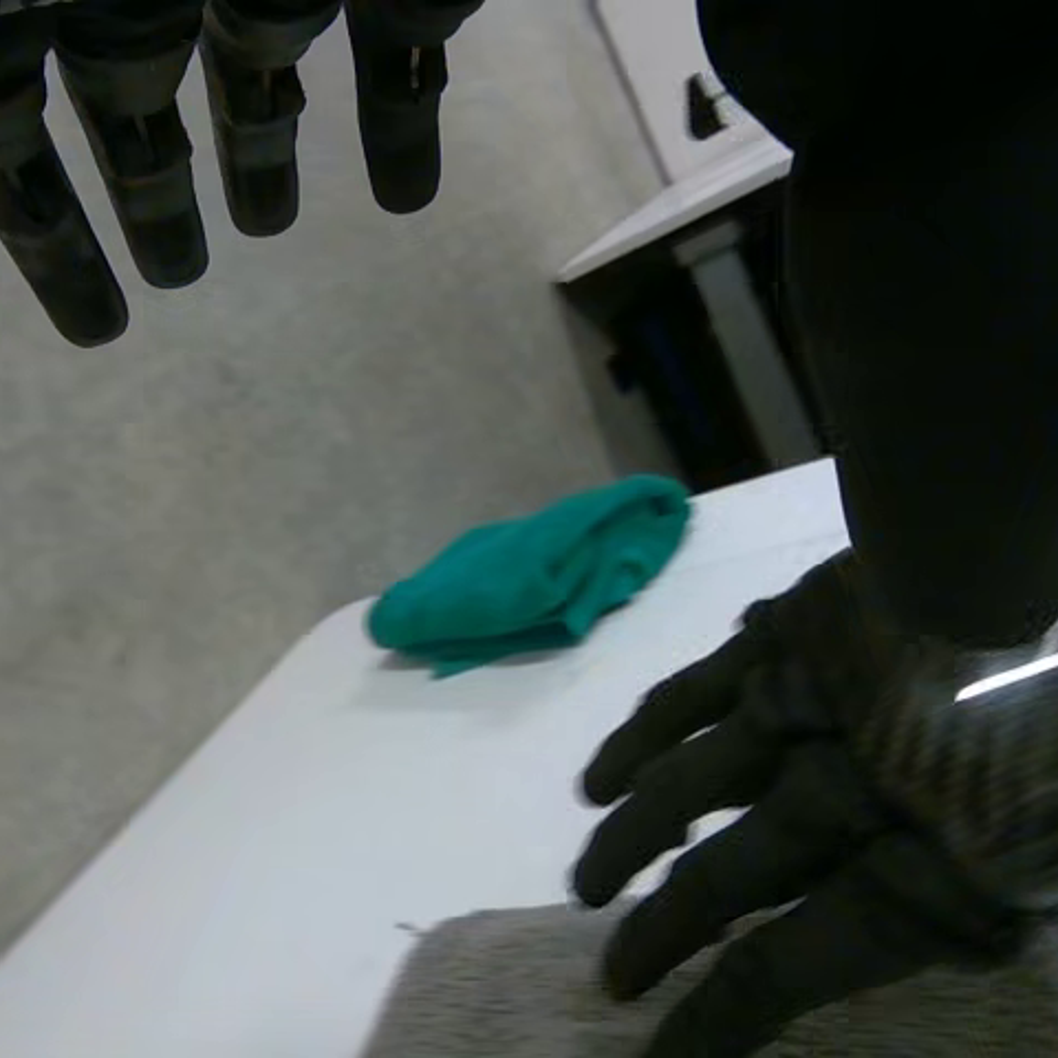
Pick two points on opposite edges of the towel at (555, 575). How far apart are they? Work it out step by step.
Actual size ≈ 24.5 cm
Endpoints: (373, 636), (682, 533)
Size in the image = √((682 − 373)² + (636 − 533)²) = 326 px
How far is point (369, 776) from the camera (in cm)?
55.8
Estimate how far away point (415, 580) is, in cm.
68.1
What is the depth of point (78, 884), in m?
0.647
